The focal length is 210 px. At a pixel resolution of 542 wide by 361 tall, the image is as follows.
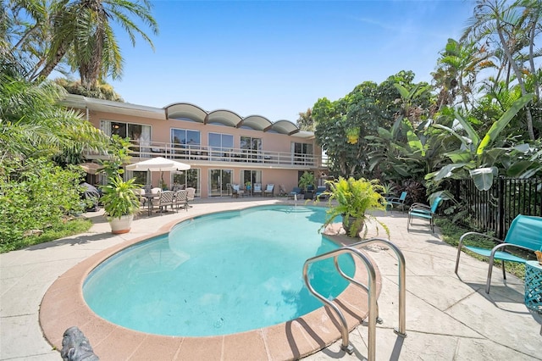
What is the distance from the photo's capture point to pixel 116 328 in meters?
2.43

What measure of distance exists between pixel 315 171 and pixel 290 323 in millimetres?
20729

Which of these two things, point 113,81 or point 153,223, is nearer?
point 153,223

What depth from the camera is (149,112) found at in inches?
543

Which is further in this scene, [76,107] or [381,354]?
[76,107]

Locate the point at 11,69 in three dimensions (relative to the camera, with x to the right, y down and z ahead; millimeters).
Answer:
(-8920, -3798, 7289)

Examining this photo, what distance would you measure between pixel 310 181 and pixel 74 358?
1855 cm

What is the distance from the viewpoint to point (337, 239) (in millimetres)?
5809

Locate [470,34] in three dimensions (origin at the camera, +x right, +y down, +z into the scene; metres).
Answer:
(7.99, -5.85, 8.50)

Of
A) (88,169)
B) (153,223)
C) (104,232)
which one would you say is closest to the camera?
(104,232)

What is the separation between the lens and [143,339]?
227cm

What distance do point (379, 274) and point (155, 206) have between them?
11.3m

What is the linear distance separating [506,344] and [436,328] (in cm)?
56

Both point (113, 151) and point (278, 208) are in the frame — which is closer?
point (113, 151)

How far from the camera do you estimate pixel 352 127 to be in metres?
15.4

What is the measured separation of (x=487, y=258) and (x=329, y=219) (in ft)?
10.6

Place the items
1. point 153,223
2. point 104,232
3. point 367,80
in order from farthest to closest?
1. point 367,80
2. point 153,223
3. point 104,232

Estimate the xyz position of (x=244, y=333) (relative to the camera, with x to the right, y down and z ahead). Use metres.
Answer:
(-0.30, 1.70, 2.35)

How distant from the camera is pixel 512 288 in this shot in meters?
3.17

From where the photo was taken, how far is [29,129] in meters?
6.01

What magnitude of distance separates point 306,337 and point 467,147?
25.7 feet

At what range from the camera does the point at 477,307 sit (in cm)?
273

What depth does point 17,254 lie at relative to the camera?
4570 mm
